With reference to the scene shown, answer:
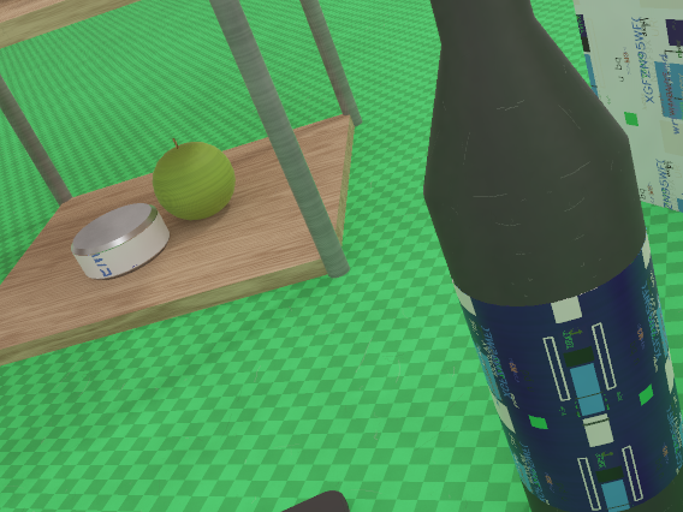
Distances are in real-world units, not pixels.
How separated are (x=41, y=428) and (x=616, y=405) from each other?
0.458m

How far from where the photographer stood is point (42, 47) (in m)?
2.200

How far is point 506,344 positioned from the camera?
297 mm

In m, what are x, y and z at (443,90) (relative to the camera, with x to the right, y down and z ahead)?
(0.034, -0.055, 0.271)

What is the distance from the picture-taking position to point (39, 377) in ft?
2.246

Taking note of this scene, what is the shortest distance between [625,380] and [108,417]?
0.411 metres

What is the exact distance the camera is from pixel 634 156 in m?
0.569

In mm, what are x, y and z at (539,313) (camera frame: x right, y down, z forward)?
(69, 20, 281)

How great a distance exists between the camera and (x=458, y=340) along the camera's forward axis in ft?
1.730

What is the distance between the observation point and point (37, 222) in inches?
39.93

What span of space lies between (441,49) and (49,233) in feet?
2.428

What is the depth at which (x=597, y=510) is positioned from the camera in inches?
12.96

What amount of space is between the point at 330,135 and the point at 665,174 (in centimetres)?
41.3

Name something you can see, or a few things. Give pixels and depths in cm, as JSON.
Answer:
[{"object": "can", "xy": [120, 242], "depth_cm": 74.1}]

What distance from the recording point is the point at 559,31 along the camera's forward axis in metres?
0.957
